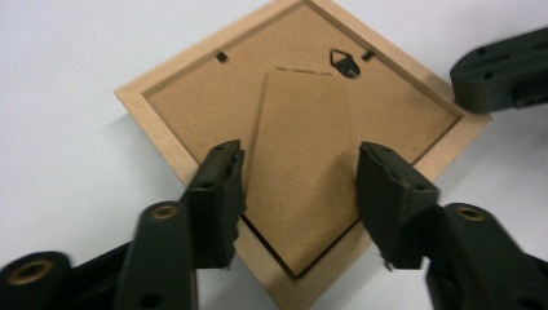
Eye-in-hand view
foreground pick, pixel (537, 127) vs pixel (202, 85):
pixel (202, 85)
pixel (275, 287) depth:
3.7 inches
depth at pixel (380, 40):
5.5 inches
